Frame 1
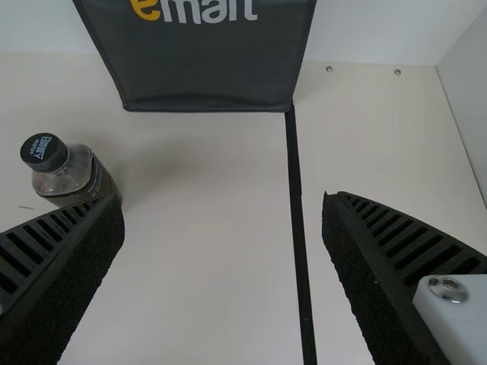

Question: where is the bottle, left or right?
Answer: Left

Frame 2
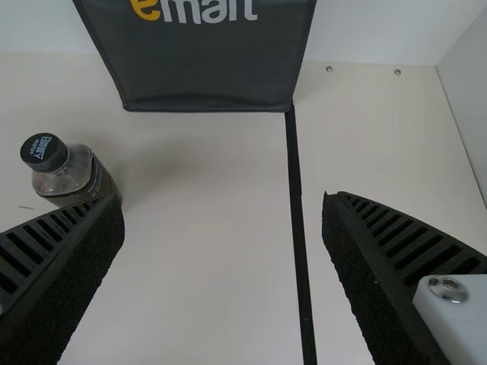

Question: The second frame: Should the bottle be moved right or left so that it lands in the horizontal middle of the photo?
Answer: Right

